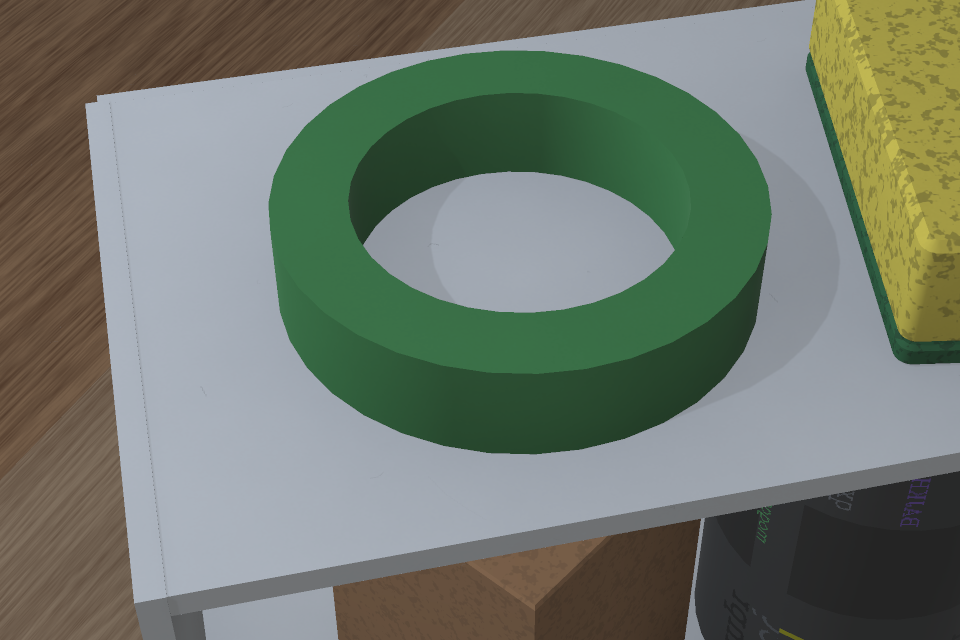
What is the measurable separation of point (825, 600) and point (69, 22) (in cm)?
156.0

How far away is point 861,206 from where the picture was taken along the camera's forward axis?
1.290 ft

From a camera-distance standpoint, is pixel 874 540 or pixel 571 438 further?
pixel 874 540

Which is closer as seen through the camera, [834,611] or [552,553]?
[552,553]

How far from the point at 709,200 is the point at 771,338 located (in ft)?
0.11

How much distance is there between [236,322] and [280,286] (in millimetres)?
17

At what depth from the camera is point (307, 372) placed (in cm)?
36.8

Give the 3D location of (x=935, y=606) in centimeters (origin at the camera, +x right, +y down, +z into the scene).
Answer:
(12.2, 7.7, 45.1)

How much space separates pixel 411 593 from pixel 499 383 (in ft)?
0.44

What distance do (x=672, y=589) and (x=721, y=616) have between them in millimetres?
20

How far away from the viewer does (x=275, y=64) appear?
1.80 meters

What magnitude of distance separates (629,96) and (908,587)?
0.15m

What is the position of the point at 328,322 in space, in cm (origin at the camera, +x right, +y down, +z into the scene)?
(-3.1, 0.1, 34.8)

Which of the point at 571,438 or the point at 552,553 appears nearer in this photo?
the point at 571,438

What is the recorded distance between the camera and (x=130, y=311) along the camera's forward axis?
38.2 cm

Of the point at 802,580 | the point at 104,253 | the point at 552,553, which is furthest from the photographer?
the point at 802,580

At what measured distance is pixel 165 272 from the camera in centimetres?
39.2

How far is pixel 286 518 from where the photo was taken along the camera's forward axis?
33.9cm

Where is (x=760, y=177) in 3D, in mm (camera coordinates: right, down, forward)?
(63, -32, 378)

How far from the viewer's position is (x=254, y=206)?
0.41 metres

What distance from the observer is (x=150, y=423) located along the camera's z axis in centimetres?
35.7

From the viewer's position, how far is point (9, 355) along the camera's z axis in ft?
4.86

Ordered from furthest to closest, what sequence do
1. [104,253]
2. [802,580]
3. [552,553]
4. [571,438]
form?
[802,580], [552,553], [104,253], [571,438]
